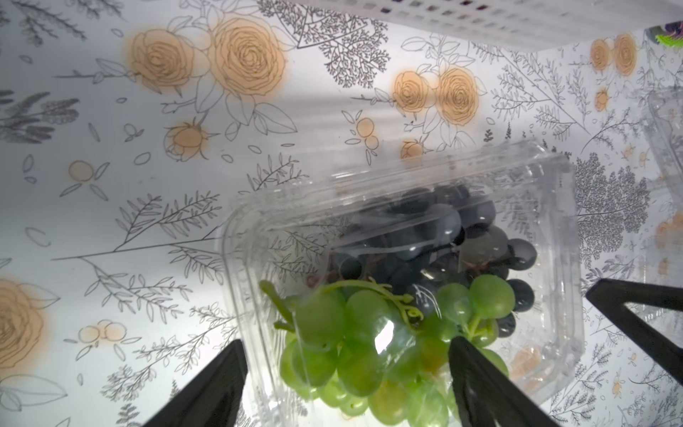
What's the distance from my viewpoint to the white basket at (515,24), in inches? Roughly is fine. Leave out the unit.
6
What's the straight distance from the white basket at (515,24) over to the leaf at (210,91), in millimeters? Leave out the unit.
180
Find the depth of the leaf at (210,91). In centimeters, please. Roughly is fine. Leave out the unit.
13
